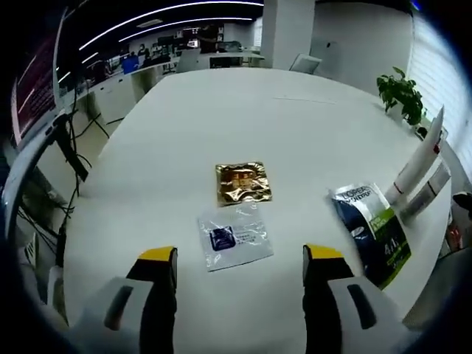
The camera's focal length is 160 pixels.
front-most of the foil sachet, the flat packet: The flat packet.
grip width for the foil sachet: 0.06 meters.
